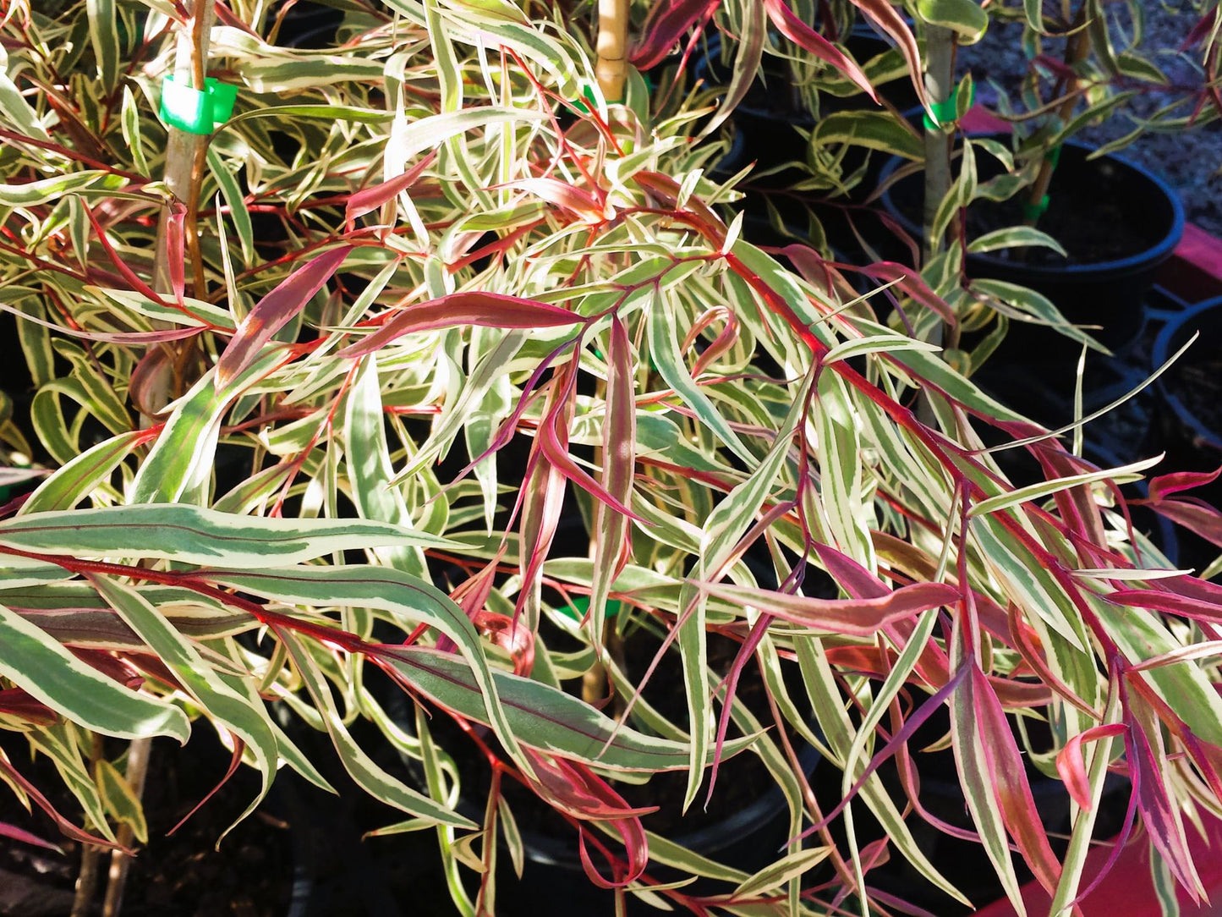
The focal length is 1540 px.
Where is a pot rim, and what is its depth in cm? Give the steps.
Pixel: (1071, 271)
Edges: (879, 202), (1180, 238)
Span in the image = √((1180 − 879)² + (238 − 202)²) = 303 px
Real span ≈ 22.9 cm
Depth = focal length × real span ÷ span in the image = 1540 × 22.9 ÷ 303 = 116.4 cm
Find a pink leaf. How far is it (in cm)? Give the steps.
Pixel: (842, 608)
Edges: (698, 584), (957, 601)
Span in the image = √((957 − 698)² + (601 − 584)²) = 260 px
Real span ≈ 8.1 cm
Depth = focal length × real span ÷ span in the image = 1540 × 8.1 ÷ 260 = 48.0 cm
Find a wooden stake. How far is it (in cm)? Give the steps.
Pixel: (936, 136)
Edges: (927, 260), (941, 26)
Span in the image = √((941 − 927)² + (260 − 26)²) = 234 px
Real span ≈ 12.8 cm
Depth = focal length × real span ÷ span in the image = 1540 × 12.8 ÷ 234 = 84.2 cm
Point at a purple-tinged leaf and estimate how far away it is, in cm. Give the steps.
Pixel: (615, 474)
Edges: (600, 645), (617, 315)
Span in the image = √((617 − 600)² + (645 − 315)²) = 330 px
Real span ≈ 11.6 cm
Depth = focal length × real span ÷ span in the image = 1540 × 11.6 ÷ 330 = 54.1 cm
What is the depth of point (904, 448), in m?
0.56
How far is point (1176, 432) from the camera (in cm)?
109.7
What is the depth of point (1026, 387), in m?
1.20
